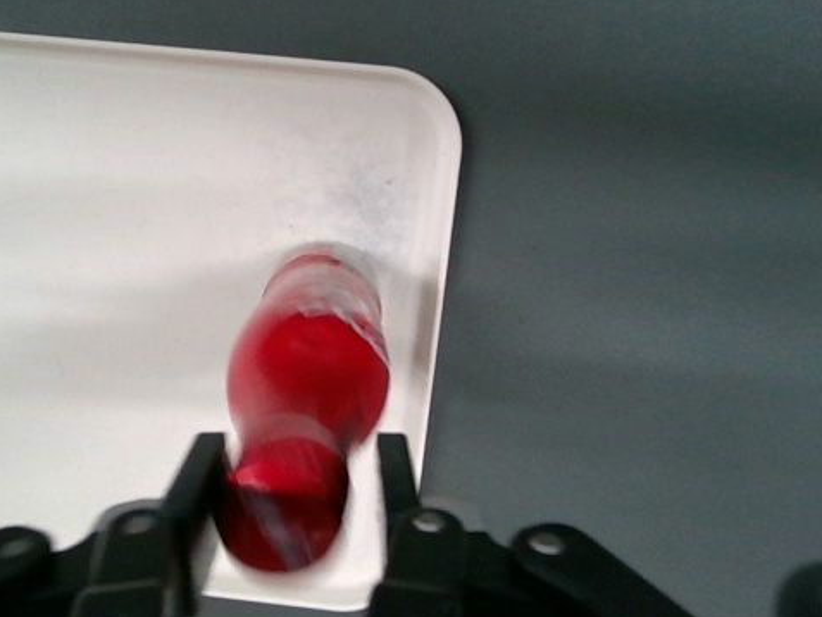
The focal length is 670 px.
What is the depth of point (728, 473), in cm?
32.7
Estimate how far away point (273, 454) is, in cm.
14.0
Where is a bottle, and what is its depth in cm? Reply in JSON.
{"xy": [309, 374], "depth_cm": 18.3}
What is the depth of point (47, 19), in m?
0.304
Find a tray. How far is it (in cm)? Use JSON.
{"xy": [33, 231], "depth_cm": 32.0}
